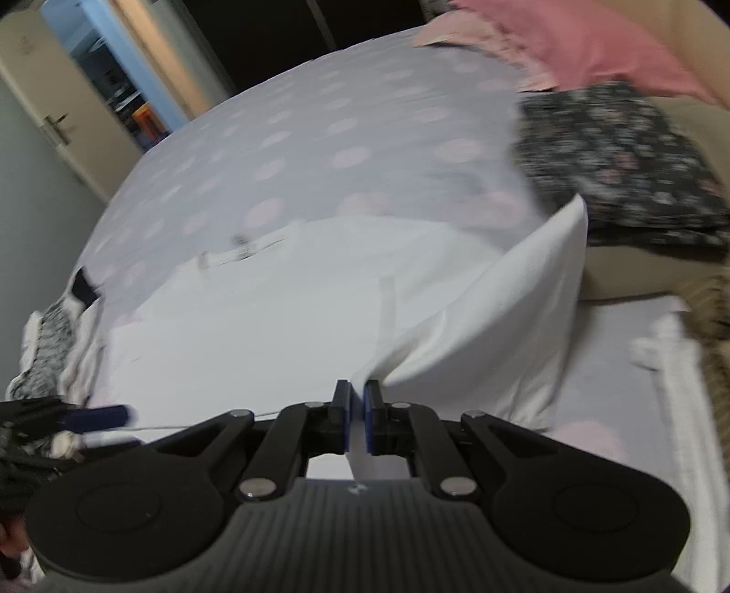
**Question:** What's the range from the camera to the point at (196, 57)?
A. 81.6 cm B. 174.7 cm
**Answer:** B

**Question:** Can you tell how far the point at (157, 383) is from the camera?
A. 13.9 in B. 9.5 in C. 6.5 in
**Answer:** A

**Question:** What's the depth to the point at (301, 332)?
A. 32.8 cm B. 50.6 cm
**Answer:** A

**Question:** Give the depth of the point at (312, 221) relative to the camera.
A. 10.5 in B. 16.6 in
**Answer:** B

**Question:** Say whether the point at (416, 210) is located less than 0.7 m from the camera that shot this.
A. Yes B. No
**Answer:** A

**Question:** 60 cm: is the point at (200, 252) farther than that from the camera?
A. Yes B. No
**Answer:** B

